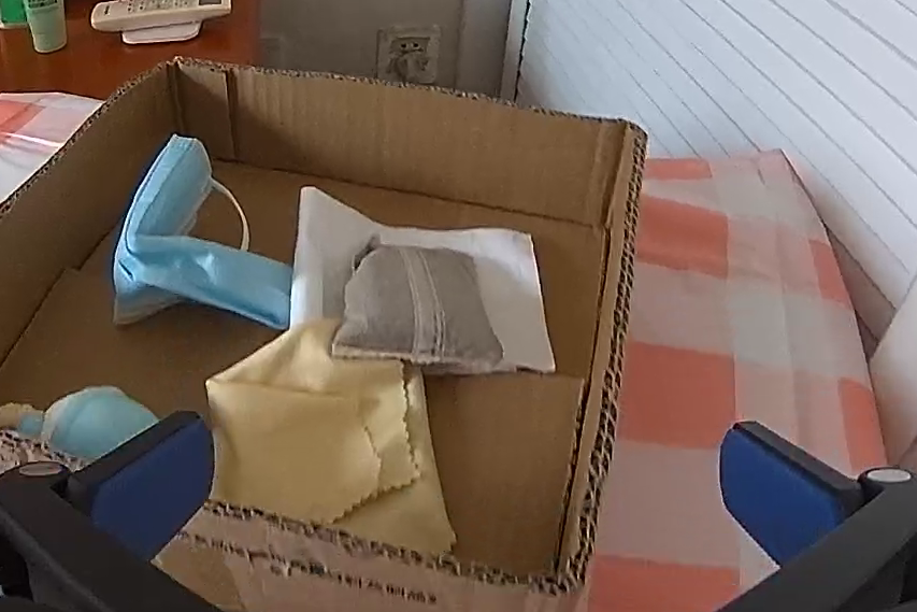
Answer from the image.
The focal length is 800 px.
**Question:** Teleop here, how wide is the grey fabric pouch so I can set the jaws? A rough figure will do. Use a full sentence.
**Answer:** Width-wise, the grey fabric pouch comes in at 0.06 m.

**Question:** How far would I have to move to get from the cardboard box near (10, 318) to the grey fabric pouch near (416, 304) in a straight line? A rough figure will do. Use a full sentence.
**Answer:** The distance separating the cardboard box near (10, 318) and the grey fabric pouch near (416, 304) is roughly 0.18 m.

